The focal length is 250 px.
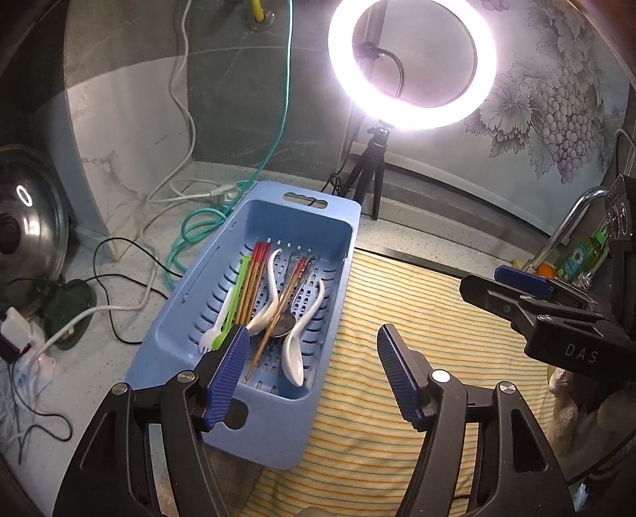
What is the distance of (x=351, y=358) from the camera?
10.44 inches

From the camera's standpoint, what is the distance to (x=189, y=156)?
487mm

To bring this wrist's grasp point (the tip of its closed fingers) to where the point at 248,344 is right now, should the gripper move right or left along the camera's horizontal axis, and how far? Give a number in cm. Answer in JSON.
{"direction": "left", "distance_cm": 3.3}

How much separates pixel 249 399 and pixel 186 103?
0.568 meters

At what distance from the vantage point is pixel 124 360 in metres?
0.242

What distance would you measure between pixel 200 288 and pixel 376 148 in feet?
1.112

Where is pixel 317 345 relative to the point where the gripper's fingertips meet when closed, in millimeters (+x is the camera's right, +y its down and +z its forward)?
(4, 59, 143)

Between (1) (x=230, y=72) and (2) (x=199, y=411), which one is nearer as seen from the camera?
(2) (x=199, y=411)

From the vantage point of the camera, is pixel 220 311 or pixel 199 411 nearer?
pixel 199 411

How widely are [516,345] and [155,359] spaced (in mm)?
512

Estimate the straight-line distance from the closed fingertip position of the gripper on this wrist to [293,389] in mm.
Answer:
161

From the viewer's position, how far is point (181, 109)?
396mm

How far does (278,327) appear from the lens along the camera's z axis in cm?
28.8

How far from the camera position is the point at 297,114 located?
406 millimetres

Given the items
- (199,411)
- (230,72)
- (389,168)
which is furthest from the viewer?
(389,168)

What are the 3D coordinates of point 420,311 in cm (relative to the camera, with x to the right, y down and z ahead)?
(15.3, 6.7, 32.5)

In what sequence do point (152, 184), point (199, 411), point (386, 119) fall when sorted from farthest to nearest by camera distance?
point (152, 184)
point (386, 119)
point (199, 411)

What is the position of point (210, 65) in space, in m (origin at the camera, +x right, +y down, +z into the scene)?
(-0.209, -0.403, 0.338)

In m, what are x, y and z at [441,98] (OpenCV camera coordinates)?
(0.254, -0.331, 0.353)

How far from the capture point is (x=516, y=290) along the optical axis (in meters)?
0.107

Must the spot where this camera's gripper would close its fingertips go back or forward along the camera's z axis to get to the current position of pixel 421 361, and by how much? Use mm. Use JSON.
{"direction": "back", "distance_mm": 47}

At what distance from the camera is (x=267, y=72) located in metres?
0.347

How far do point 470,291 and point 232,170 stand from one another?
0.528m

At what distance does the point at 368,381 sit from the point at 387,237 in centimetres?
31.2

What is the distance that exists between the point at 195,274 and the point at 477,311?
420mm

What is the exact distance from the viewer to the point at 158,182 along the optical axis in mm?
417

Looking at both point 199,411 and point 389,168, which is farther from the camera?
point 389,168
